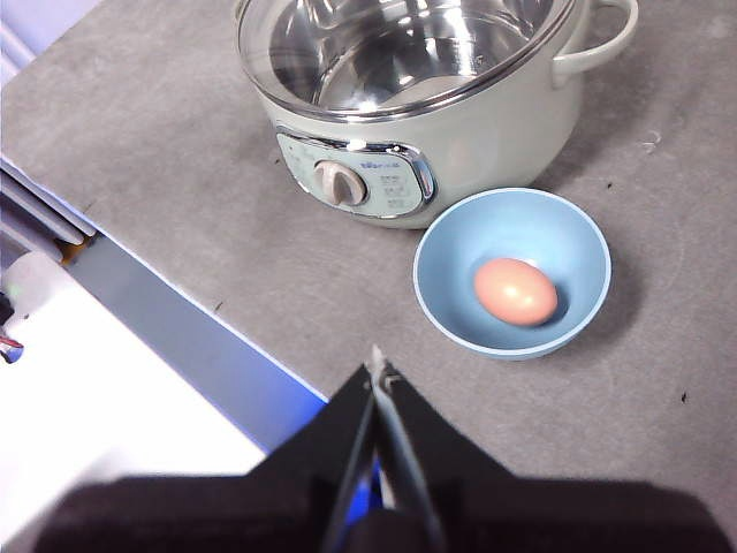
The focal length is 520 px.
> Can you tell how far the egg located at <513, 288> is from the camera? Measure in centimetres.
33.9 cm
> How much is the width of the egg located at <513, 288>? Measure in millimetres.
55 mm
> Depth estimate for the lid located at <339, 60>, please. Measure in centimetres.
45.2 cm
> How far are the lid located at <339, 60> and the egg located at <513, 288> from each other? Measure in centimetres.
25.7 cm
